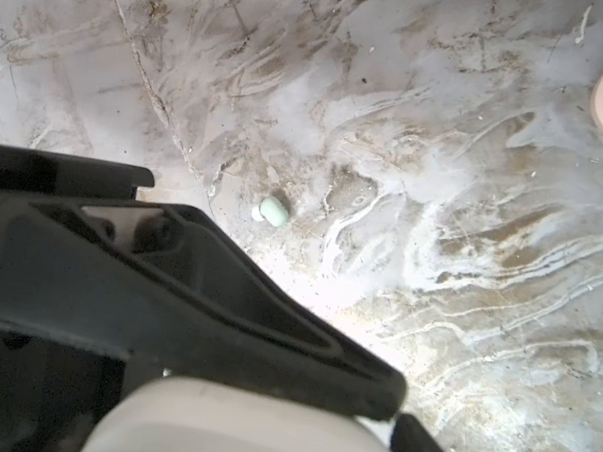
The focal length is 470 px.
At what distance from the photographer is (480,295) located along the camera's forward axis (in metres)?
0.30

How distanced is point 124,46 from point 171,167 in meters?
0.11

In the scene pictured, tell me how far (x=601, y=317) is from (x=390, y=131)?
5.70 inches

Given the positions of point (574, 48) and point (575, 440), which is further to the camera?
point (575, 440)

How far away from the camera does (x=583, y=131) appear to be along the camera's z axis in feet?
0.87

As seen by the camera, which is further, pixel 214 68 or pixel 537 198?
pixel 214 68

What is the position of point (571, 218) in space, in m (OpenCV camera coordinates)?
(0.143, -0.006, 0.274)

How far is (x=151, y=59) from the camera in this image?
0.36 metres

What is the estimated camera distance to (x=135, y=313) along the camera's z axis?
0.09 metres

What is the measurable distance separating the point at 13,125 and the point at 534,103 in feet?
1.49

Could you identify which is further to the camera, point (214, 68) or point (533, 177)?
point (214, 68)

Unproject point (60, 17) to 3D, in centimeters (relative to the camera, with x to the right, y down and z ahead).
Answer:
(-22.6, -18.3, 39.6)

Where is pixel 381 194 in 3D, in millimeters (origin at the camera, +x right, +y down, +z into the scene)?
(49, -20, 309)

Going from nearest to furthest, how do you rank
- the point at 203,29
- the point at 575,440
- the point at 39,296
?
the point at 39,296, the point at 575,440, the point at 203,29

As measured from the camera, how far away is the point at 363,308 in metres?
0.32

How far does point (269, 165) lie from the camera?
0.34m

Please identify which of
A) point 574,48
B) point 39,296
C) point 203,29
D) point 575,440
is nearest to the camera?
point 39,296

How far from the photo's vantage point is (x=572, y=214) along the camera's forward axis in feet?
0.90

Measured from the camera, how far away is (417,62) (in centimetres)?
29.0

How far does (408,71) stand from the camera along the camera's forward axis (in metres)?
0.29

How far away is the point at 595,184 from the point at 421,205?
0.09 metres

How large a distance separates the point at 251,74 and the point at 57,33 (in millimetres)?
216

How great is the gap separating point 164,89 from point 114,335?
1.023ft
